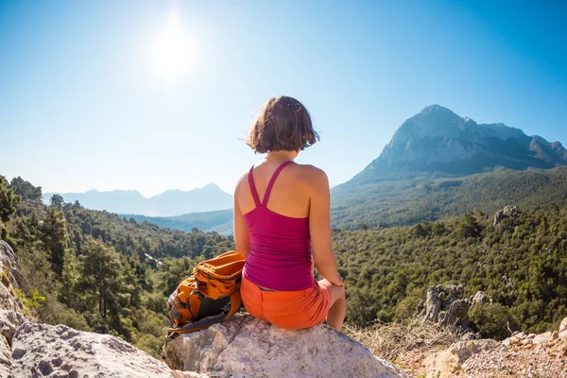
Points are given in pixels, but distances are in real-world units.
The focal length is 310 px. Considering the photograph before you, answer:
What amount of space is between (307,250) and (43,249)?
27577mm

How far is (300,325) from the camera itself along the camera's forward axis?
2.43m

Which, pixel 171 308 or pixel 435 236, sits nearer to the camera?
pixel 171 308

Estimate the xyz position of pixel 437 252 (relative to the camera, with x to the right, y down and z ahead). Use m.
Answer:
(18.09, 7.51, 36.66)

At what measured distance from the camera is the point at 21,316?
2475 millimetres

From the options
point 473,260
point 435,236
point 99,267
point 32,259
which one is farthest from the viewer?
point 435,236

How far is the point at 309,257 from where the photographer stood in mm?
2418

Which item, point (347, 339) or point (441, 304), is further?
point (441, 304)

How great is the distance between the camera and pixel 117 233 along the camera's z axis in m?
61.8

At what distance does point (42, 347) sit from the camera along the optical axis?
1.83 m

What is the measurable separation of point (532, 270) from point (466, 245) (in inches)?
401

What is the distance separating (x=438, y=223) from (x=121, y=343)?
48.5 meters

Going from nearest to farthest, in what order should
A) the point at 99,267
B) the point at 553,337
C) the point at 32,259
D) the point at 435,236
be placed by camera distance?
the point at 553,337
the point at 32,259
the point at 99,267
the point at 435,236

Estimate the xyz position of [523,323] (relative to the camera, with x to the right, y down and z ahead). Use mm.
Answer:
(17094, 9609, 22203)

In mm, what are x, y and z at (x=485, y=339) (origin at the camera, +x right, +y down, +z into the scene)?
(2784, 2080, 4293)

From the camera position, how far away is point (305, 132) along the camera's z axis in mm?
2361

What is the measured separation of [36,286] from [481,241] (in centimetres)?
3955

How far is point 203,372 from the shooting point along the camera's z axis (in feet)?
7.54

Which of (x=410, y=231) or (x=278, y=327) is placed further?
(x=410, y=231)

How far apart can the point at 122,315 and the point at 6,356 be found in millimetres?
27844

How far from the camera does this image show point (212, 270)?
2.54 meters

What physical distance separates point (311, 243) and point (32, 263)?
2017 cm

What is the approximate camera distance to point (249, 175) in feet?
7.84
